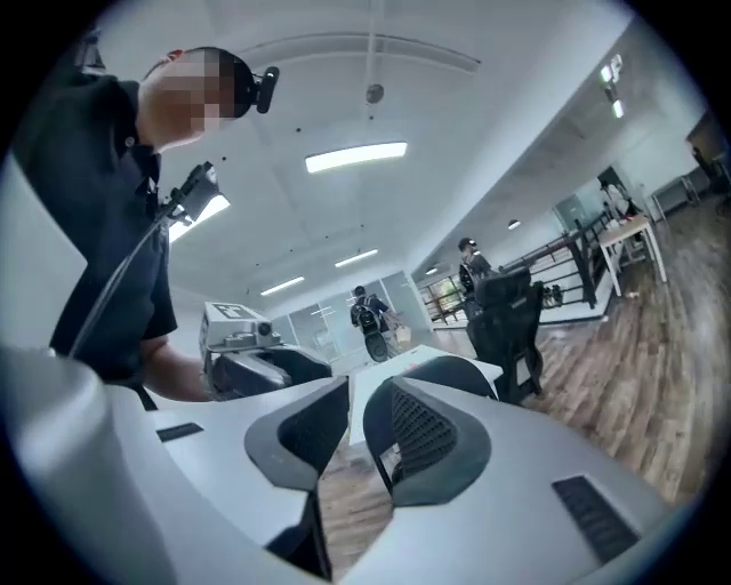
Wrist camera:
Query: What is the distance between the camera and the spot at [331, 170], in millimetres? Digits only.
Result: 2495
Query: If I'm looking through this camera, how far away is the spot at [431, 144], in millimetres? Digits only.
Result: 2446
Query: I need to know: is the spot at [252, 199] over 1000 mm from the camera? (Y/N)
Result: Y
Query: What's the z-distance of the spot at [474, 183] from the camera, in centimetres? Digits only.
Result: 223.3
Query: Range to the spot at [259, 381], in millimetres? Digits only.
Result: 131
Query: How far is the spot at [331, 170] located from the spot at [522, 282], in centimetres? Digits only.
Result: 300.4
